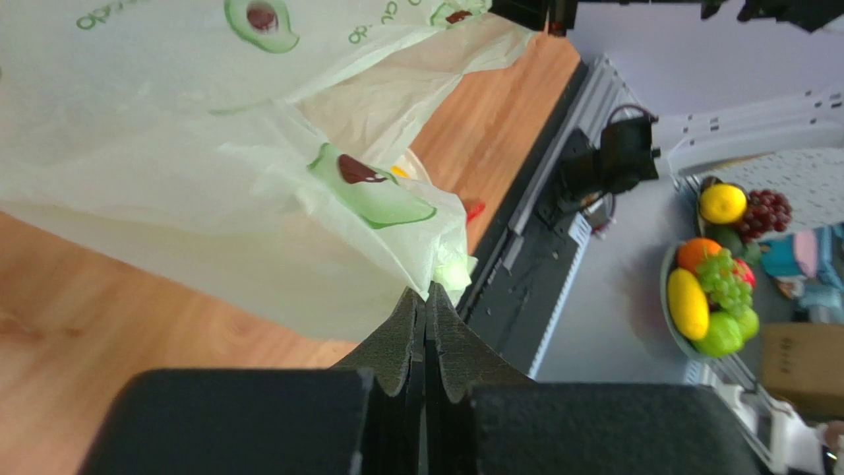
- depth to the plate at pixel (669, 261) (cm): 76.4
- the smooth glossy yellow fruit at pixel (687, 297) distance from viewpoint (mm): 710
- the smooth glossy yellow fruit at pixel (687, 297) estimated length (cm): 12.0
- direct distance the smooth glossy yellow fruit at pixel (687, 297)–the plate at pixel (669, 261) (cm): 8.0
